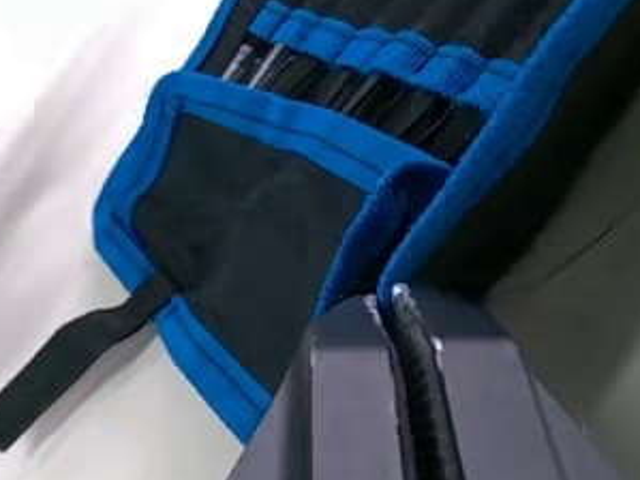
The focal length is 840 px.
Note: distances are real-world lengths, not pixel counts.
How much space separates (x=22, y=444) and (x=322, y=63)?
0.133 metres

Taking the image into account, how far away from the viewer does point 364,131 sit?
0.166 metres

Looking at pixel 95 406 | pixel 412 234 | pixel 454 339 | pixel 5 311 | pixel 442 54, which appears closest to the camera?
pixel 454 339

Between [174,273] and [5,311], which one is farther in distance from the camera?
[5,311]

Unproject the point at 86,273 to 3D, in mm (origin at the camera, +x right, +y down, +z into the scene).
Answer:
(-71, 10, 256)

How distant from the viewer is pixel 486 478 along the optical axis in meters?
0.063

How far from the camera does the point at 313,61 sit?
0.198m

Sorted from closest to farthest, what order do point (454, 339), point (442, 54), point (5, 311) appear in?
point (454, 339) < point (442, 54) < point (5, 311)

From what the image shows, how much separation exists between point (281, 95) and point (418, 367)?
132mm

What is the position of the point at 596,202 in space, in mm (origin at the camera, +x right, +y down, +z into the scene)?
(45, -6, 138)

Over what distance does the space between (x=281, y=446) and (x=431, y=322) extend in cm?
2.2

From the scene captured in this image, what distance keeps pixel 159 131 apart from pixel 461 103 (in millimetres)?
106

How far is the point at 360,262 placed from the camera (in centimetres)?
12.2

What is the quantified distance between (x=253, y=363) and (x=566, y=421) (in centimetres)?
10.7

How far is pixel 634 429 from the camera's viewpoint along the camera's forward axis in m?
0.118

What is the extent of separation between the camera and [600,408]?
4.83 inches

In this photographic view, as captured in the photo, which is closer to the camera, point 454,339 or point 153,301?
point 454,339

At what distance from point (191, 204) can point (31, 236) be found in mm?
110

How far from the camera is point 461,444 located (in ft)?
0.215

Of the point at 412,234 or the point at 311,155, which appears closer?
the point at 412,234

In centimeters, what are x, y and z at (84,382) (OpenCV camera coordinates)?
(-6.3, 3.8, 22.5)

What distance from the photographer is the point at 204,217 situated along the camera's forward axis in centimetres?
20.9

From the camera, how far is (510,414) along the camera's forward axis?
6.8 cm
